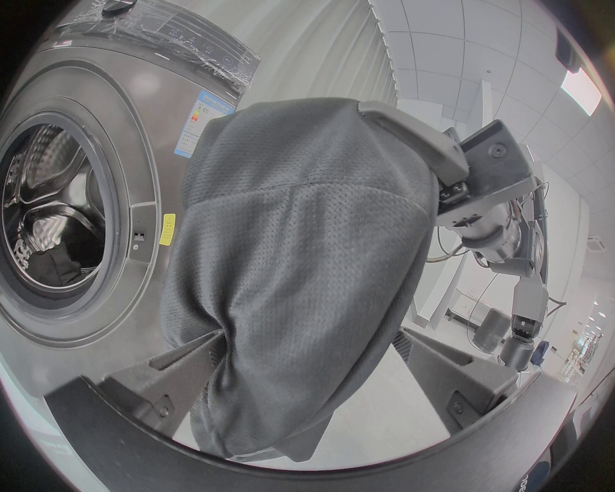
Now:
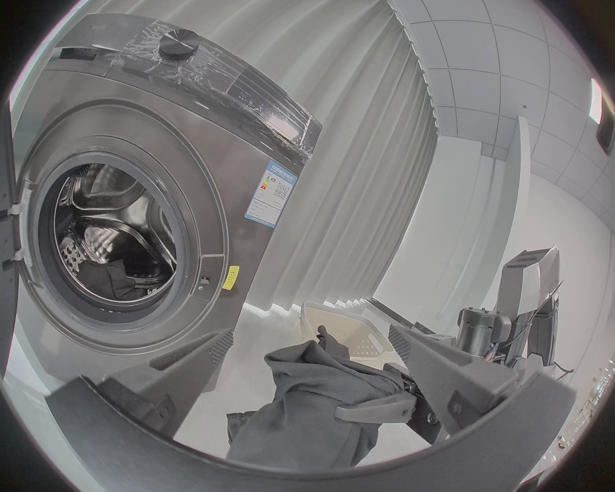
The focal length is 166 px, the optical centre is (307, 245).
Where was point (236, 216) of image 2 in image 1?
[165, 153]
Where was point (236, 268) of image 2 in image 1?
[172, 216]
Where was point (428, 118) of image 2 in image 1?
[387, 80]
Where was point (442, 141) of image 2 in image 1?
[402, 104]
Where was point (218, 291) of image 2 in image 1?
[156, 248]
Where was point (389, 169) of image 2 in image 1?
hidden
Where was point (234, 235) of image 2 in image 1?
[165, 176]
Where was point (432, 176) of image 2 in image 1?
hidden
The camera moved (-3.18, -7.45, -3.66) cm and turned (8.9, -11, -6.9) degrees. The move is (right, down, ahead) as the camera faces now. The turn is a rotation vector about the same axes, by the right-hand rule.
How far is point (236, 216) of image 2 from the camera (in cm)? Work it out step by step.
In image 1: (165, 153)
Lens distortion: too large to triangulate
Estimated depth ≈ 26.8 cm
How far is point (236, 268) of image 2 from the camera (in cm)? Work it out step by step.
In image 1: (172, 216)
Lens distortion: too large to triangulate
Estimated depth ≈ 30.5 cm
